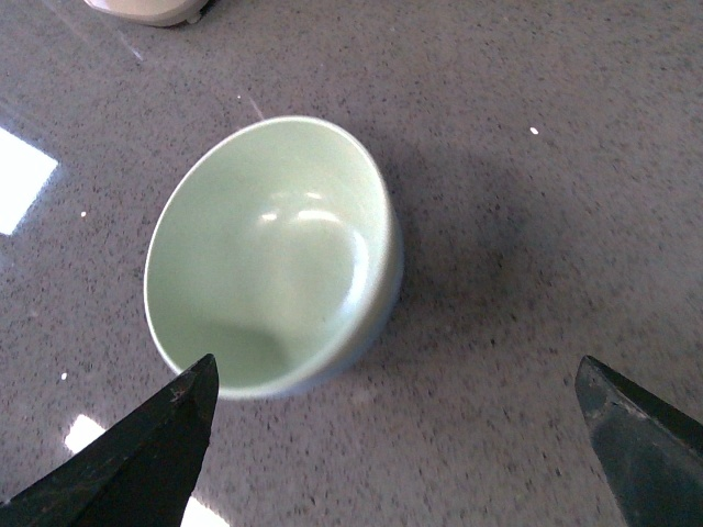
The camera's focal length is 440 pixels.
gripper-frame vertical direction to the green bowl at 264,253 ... down
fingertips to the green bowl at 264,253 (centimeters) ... 19
